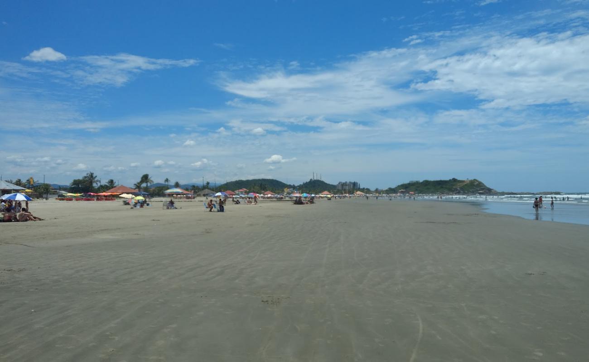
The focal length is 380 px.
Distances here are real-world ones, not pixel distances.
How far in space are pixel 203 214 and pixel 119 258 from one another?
62.5ft

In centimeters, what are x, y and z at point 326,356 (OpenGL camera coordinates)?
(33, -181, -387)

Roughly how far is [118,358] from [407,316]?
3578 mm

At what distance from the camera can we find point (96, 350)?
3.93 metres

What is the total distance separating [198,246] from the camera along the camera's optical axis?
1145cm

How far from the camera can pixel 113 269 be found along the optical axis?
26.5 feet

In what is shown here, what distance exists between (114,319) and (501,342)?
4.73 metres

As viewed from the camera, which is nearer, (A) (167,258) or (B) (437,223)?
(A) (167,258)

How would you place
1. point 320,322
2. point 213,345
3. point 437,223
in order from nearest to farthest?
point 213,345 → point 320,322 → point 437,223

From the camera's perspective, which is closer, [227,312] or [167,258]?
[227,312]

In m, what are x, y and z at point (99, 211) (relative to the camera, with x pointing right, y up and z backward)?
(-17.23, -2.71, -33.34)

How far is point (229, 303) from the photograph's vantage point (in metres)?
5.71

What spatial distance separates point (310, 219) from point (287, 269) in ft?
47.4

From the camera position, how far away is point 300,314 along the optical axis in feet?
17.0

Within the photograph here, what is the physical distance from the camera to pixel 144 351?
12.9 ft

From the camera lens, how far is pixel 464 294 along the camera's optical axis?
6.35m

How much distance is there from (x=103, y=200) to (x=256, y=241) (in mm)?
74731

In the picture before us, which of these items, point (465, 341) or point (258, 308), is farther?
point (258, 308)

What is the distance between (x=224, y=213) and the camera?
30312mm

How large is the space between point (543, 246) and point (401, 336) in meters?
10.3

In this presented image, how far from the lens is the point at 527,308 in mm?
5531

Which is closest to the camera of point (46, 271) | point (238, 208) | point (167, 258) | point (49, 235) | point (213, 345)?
point (213, 345)

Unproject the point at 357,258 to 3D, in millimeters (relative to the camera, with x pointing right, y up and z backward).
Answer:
(1630, -1993, -9711)
